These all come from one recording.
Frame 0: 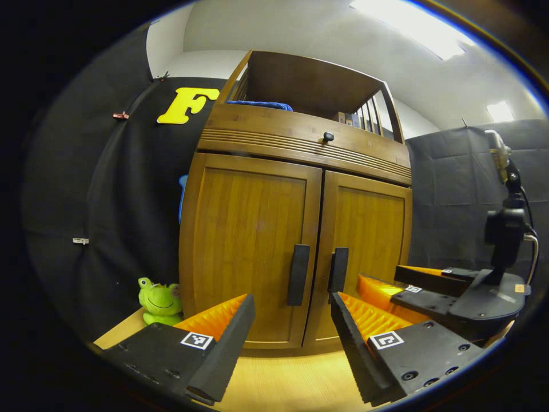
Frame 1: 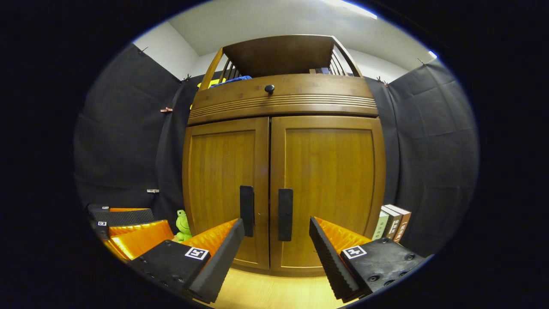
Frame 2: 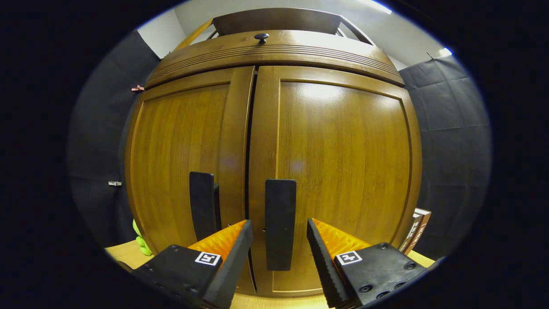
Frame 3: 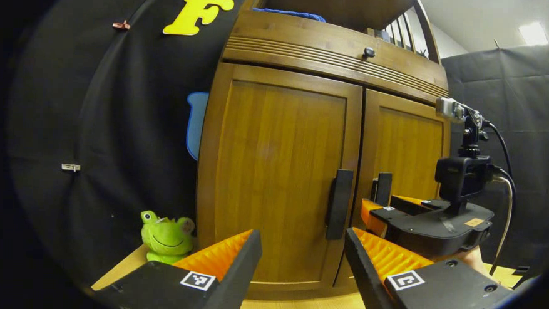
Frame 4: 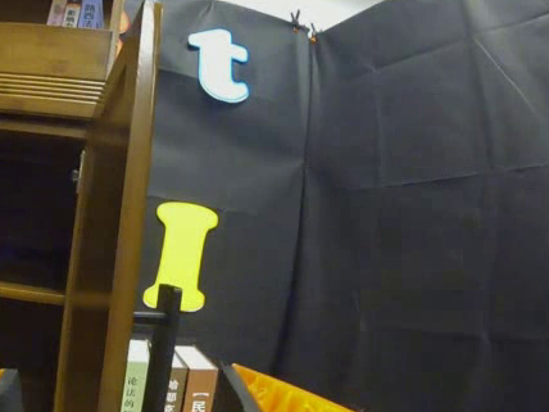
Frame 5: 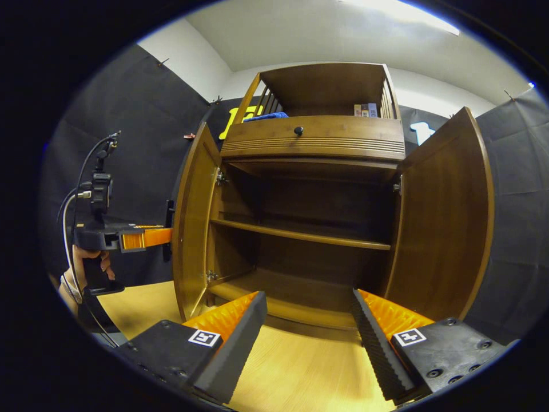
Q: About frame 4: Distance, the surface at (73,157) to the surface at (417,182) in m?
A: 0.716 meters
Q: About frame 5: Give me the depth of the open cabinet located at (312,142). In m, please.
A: 0.468 meters
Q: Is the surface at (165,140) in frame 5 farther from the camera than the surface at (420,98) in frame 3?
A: yes
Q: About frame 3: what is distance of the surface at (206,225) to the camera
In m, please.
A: 0.323 meters
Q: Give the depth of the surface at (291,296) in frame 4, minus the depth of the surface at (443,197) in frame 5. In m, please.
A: 0.966 meters
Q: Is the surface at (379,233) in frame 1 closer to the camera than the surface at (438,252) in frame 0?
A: yes
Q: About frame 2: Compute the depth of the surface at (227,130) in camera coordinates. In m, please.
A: 0.180 meters
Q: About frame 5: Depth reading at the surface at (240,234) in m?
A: 0.773 meters
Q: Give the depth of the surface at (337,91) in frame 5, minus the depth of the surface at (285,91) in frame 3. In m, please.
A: 0.374 meters
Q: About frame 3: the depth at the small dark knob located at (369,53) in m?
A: 0.325 meters
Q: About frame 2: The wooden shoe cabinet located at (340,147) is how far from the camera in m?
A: 0.168 meters
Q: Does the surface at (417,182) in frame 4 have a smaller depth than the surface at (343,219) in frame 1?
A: no
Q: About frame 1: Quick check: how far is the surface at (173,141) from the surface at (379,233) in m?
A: 1.353 meters
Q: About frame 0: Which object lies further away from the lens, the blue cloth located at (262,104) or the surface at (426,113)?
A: the surface at (426,113)
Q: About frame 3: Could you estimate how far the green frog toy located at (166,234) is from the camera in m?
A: 0.398 meters
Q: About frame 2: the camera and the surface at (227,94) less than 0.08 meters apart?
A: no
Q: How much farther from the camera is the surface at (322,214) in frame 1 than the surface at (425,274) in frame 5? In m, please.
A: 0.096 meters
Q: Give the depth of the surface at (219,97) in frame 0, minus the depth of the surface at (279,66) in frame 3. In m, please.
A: 0.059 meters
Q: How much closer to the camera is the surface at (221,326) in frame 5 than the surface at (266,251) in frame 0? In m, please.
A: 0.267 meters
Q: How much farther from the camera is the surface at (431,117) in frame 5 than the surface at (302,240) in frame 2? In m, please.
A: 0.591 meters
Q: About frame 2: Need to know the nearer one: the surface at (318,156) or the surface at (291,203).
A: the surface at (291,203)
